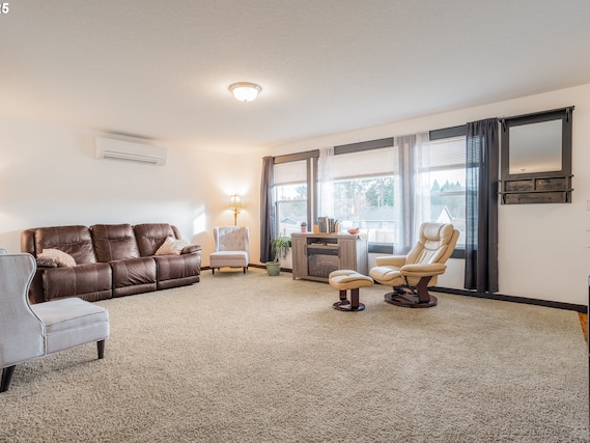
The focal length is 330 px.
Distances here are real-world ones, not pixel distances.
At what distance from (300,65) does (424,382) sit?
2.79 meters

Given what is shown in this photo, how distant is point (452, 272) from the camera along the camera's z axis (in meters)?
4.67

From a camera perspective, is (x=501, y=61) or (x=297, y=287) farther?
(x=297, y=287)

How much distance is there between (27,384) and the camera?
226 centimetres

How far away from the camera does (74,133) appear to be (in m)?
5.18

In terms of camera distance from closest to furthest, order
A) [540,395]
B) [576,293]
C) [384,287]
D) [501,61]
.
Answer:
[540,395] < [501,61] < [576,293] < [384,287]

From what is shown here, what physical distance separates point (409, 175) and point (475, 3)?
2920mm

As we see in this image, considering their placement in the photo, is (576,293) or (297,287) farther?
(297,287)

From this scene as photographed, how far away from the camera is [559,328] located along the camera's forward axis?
10.4 ft

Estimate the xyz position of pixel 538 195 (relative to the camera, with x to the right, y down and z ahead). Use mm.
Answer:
(2867, -305, 3957)

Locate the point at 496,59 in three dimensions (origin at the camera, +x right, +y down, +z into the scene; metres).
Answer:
(1.83, -1.48, 3.06)

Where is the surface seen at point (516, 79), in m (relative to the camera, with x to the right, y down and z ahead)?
(2.33, -1.50, 3.54)

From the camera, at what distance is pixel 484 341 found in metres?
2.88

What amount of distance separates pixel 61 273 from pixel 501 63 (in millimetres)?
5381

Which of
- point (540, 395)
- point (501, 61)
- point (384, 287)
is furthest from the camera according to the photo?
point (384, 287)

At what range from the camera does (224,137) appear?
234 inches

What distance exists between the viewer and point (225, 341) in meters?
2.96

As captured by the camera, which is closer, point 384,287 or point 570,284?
point 570,284

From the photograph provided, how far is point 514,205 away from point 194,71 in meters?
4.02

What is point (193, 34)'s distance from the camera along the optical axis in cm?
256

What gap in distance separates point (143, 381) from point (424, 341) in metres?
2.24

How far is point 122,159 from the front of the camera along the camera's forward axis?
5.59 metres

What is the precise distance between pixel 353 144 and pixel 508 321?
3.45m
